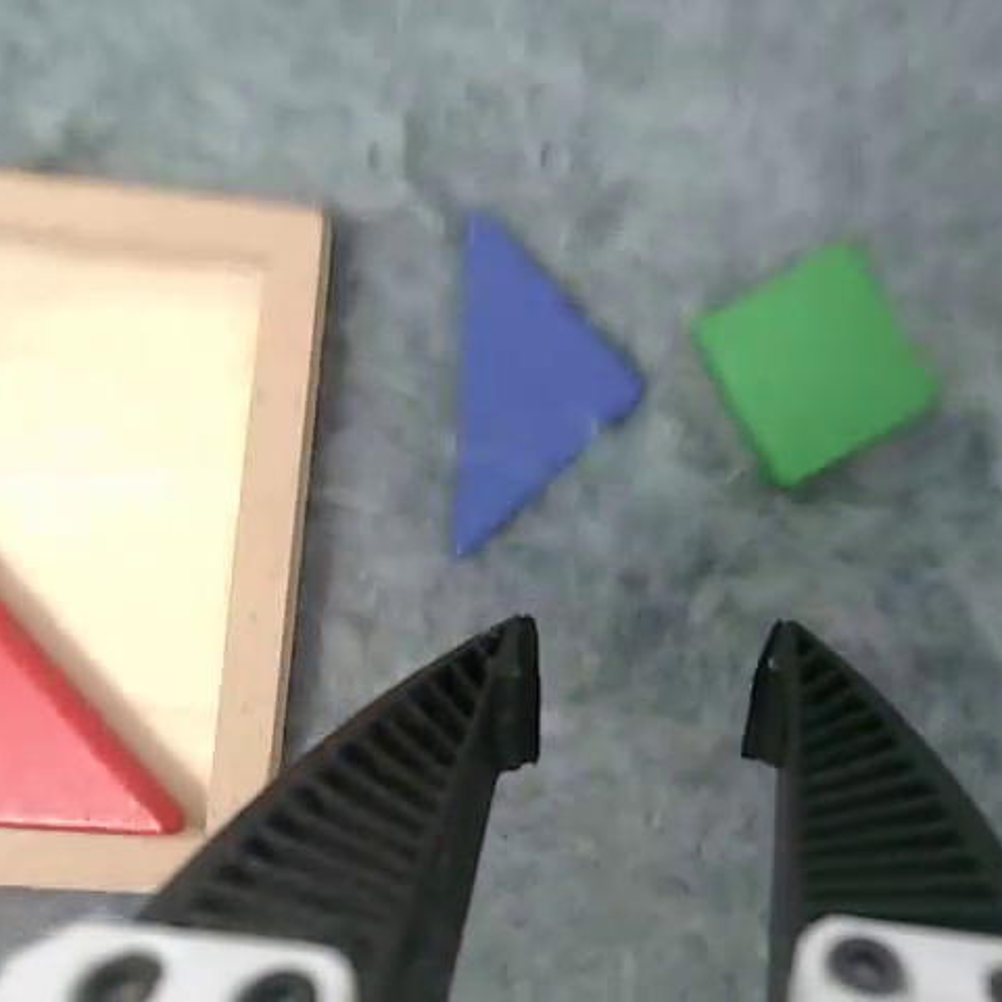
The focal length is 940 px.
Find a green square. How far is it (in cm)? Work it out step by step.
Location: (815, 362)
Edges: (769, 282), (862, 447)
Apparent size = √((862 − 769)² + (447 − 282)²) = 189 px
Actual size ≈ 3.6 cm
Distance from the camera = focal length × actual size / apparent size = 940 × 3.6 / 189 = 17.9 cm
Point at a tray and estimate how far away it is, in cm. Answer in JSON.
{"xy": [293, 462], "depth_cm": 17.0}
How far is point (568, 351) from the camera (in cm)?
17.8
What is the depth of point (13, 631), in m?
0.164
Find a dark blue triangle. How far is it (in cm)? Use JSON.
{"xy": [525, 385], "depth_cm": 17.7}
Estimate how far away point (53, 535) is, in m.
0.172
